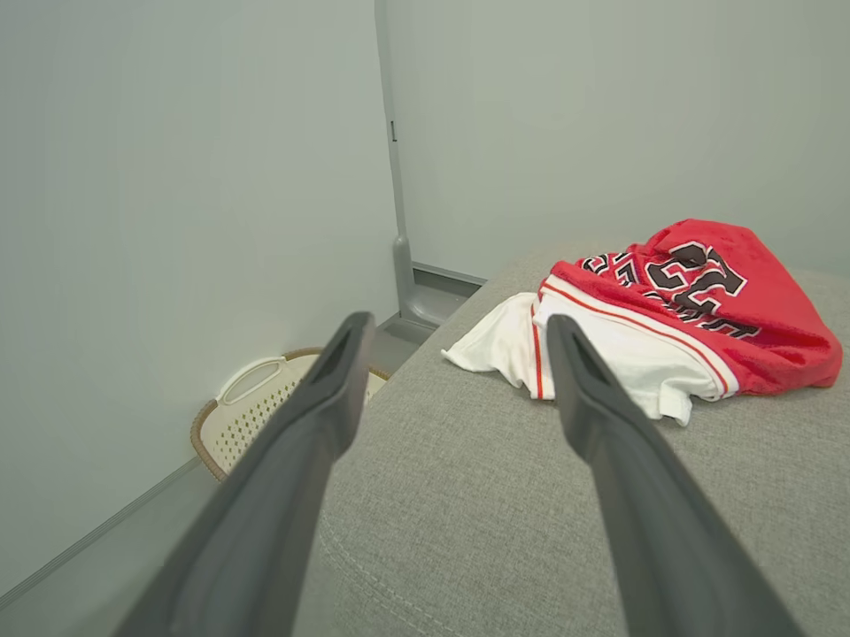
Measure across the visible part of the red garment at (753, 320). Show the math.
Real size: about 19.5 cm
Opposite edges: (639, 244), (836, 376)
Size in pixels = sqrt((836 - 639)^2 + (376 - 244)^2) = 237 px
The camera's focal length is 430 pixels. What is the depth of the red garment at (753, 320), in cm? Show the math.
Depth = focal length * real size / size in pixels = 430 * 19.5 / 237 = 35.4 cm
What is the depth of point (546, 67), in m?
0.784
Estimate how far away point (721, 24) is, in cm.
63.2
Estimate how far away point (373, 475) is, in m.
0.289
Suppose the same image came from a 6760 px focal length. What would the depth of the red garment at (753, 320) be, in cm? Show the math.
Depth = focal length * real size / size in pixels = 6760 * 19.5 / 237 = 556.2 cm
